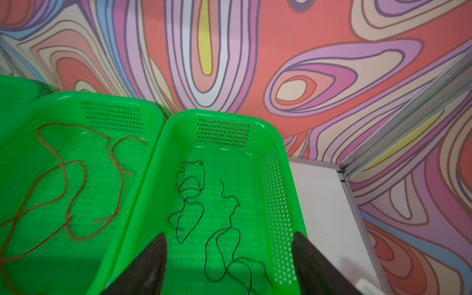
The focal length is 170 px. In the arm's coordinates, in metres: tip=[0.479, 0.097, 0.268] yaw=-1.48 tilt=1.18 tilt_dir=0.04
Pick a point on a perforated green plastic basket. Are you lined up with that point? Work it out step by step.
Perforated green plastic basket: at (233, 145)
Spot straight below the gripper: (204, 280)
Error right in the picture ~ 0.055 m
Error up in the picture ~ 0.271 m
Picture right, in the arm's axes = (cos(yaw), sin(yaw)) = (cos(-1.48), sin(-1.48)) = (0.091, -0.996)
Picture up, in the arm's axes = (-sin(yaw), cos(yaw)) = (0.996, 0.091)
Move = error right * picture right + error up * picture up = 0.055 * (0.091, -0.996) + 0.271 * (0.996, 0.091) = (0.275, -0.030) m
Goal = tip + move = (0.479, 0.097) + (0.275, -0.030) = (0.754, 0.067) m
Distance to move = sqrt(0.275**2 + (-0.030)**2) = 0.277 m
Lined up (within 0.02 m)? 0.277 >= 0.02, so no
